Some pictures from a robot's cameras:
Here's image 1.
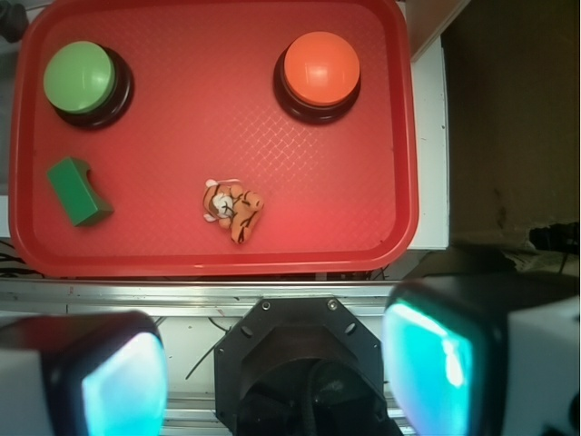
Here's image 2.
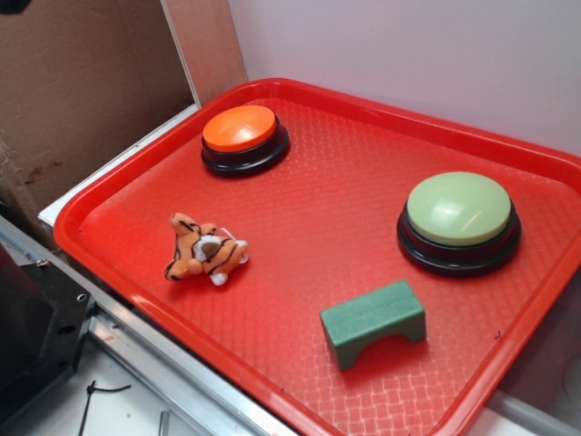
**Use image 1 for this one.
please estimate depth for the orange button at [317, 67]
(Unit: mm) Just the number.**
264

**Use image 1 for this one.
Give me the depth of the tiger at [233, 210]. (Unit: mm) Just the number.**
267

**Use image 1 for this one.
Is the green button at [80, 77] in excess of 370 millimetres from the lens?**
No.

